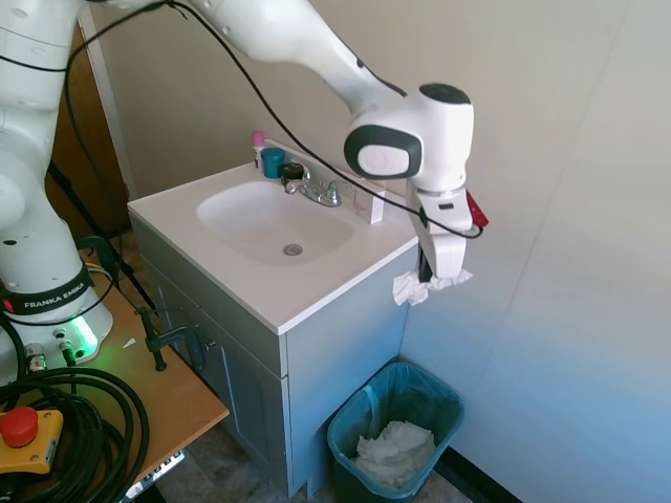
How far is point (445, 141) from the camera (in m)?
0.551
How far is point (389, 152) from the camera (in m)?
0.558
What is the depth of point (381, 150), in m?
0.558
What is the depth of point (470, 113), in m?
0.541
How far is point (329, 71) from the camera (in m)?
0.617
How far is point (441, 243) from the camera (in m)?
0.594
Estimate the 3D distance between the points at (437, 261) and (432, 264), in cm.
2.9
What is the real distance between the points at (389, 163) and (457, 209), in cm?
11.9
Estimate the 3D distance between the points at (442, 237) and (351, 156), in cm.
17.4
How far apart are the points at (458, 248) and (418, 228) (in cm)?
11.2
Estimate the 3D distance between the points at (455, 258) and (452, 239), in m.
0.031
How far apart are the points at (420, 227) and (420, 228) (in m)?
0.002
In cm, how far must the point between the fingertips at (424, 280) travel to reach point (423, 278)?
1.9
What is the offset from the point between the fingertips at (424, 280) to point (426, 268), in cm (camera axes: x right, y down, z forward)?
-0.4, -2.3, -3.8
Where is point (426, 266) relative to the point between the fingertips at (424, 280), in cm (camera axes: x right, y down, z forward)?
-0.5, -2.7, -4.2
